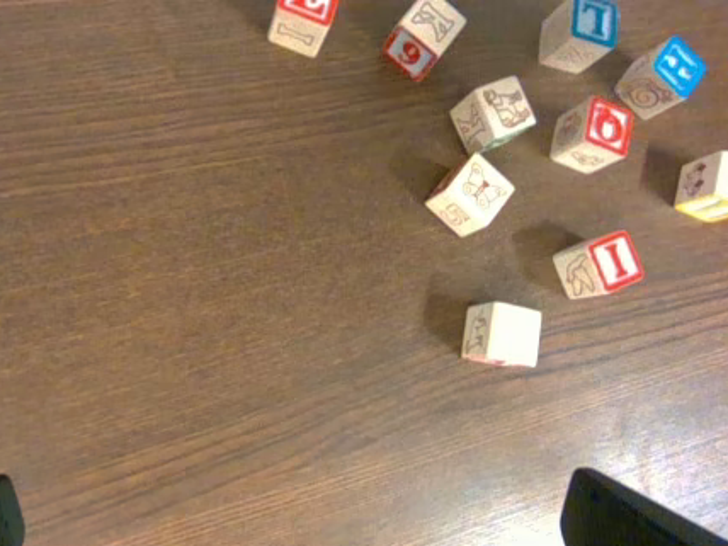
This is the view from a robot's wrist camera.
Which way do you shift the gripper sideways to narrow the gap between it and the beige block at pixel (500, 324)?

Right.

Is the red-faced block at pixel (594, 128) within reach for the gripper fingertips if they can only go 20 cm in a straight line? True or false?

False.

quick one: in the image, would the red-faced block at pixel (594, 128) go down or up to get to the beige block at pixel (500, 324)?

Down.

